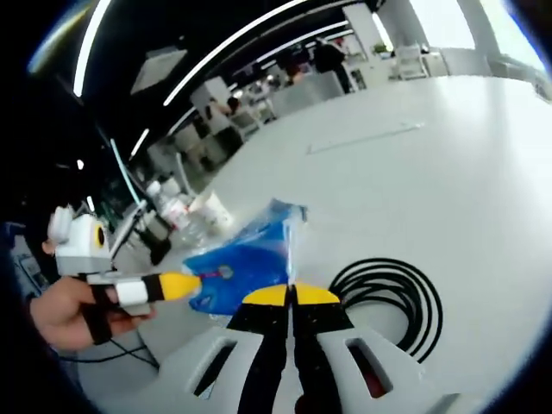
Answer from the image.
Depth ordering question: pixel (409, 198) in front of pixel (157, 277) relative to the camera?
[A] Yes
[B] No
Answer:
[B] No
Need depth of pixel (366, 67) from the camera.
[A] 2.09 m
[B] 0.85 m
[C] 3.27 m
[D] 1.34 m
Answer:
[A] 2.09 m
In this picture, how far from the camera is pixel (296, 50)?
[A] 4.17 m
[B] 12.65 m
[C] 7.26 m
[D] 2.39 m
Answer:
[D] 2.39 m
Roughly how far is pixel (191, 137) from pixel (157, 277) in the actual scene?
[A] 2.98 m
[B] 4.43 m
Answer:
[B] 4.43 m
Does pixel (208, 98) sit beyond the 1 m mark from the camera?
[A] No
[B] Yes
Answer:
[B] Yes
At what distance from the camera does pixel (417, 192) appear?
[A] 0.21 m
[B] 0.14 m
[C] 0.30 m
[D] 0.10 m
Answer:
[A] 0.21 m
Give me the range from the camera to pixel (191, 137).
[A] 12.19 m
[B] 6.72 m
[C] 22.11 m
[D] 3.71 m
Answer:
[D] 3.71 m
